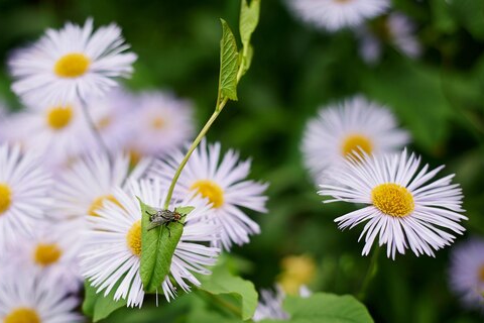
What is the maximum extent of the yellow pollen disc seen at (392, 200)? Reply in plain English. Estimated 1.3 cm.
Can you tell whether the daisy flower seen at (397, 203) is broader than 6 cm? Return a boolean. False
